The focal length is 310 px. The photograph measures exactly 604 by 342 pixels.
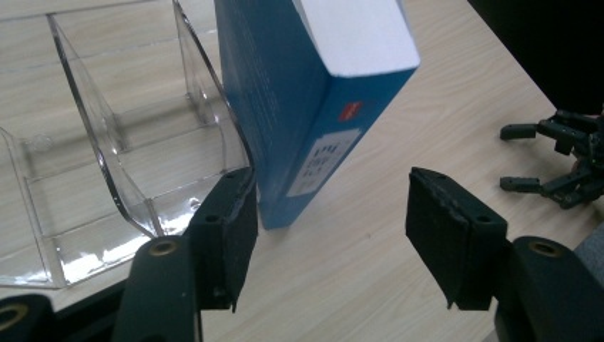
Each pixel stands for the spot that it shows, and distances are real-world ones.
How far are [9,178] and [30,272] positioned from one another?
85mm

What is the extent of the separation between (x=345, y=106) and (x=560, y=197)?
383mm

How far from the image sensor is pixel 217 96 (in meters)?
0.21

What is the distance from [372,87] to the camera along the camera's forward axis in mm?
89

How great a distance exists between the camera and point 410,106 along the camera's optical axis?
0.41 meters

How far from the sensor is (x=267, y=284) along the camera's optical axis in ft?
0.94

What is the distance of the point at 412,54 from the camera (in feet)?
0.29

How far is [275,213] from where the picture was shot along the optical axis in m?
0.23

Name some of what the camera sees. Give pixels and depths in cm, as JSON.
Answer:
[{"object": "holder", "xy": [107, 156], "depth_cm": 18.3}]

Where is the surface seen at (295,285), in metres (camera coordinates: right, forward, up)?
(-0.007, 0.293, -0.109)

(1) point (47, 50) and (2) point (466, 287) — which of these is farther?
(1) point (47, 50)

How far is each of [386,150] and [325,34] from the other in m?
0.30

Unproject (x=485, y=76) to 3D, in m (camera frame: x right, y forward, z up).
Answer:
(0.277, 0.465, 0.144)

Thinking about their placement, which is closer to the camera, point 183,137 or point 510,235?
point 183,137

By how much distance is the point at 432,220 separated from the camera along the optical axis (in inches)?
3.42

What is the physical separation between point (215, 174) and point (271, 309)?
0.14 meters

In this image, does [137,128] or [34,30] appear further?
[137,128]

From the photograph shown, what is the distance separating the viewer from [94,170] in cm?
28.5
